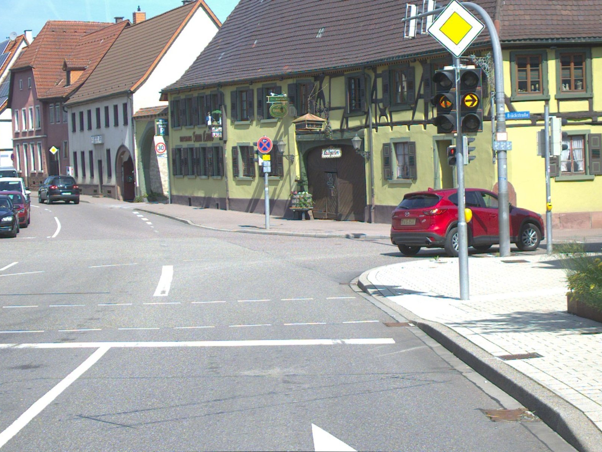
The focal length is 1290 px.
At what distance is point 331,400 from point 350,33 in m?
43.8

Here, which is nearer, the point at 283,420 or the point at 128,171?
the point at 283,420

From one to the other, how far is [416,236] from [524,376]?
2108 cm

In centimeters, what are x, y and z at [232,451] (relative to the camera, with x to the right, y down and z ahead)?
(-42, 138, 793)

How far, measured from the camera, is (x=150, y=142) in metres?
72.8

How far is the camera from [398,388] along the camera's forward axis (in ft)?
34.8

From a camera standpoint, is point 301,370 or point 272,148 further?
point 272,148

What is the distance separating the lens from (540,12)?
44318 mm

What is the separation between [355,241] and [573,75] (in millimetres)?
10012

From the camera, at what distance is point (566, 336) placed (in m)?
12.9

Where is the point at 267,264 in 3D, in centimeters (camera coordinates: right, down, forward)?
(-78, 90, 3004)

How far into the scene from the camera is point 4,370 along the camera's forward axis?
1219 centimetres

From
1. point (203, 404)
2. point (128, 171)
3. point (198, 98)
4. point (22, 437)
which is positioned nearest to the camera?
point (22, 437)

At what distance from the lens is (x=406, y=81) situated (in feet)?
159

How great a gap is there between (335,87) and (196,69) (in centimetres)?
2296

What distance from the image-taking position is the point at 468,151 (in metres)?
45.9

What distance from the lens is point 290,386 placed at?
10723 millimetres

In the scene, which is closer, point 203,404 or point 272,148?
point 203,404

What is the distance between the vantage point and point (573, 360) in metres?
11.0

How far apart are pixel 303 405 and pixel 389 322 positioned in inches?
268

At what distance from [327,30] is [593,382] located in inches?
1822

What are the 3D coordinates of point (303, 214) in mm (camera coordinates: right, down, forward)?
(109, -488, 54387)

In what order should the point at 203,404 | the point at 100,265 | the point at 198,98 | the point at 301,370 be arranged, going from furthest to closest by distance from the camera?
the point at 198,98
the point at 100,265
the point at 301,370
the point at 203,404
